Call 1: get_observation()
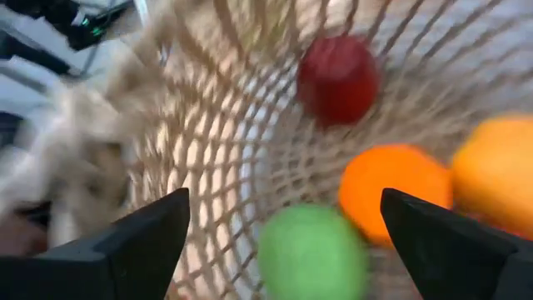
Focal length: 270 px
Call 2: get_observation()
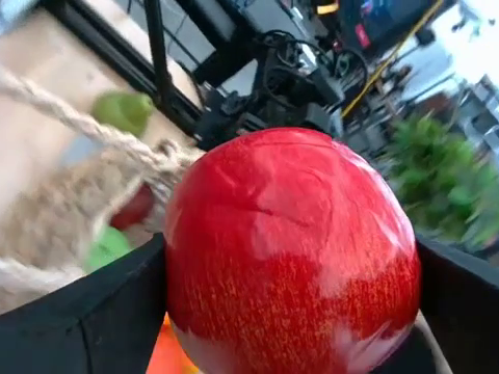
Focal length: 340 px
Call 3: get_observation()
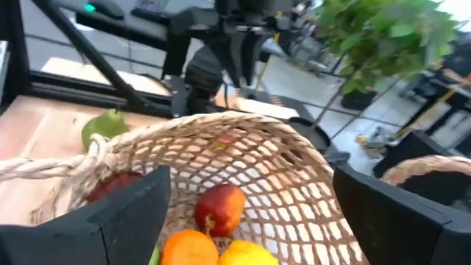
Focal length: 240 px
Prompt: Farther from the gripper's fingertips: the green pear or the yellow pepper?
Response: green pear

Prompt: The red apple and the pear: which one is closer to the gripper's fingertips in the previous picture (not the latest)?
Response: red apple

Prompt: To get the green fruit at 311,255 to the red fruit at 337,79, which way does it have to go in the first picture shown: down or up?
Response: up

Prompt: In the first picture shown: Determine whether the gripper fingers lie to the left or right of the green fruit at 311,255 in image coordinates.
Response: left

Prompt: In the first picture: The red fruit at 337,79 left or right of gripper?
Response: right

